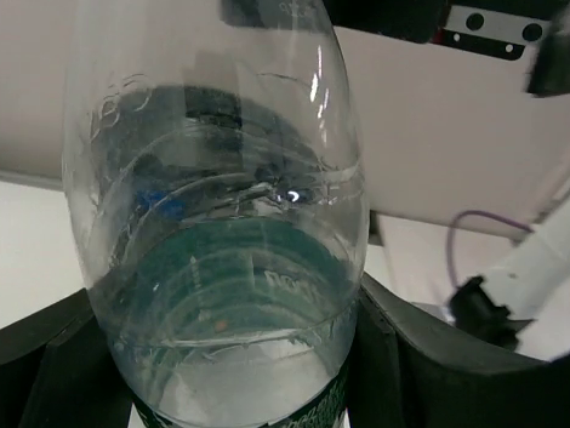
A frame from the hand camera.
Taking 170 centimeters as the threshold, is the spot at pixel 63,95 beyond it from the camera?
no
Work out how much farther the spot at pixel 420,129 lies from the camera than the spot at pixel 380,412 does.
about 67.7 centimeters
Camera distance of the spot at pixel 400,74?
about 70.6 centimeters
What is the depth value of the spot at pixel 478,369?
about 6.4 centimeters
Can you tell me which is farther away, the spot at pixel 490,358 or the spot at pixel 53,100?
the spot at pixel 53,100
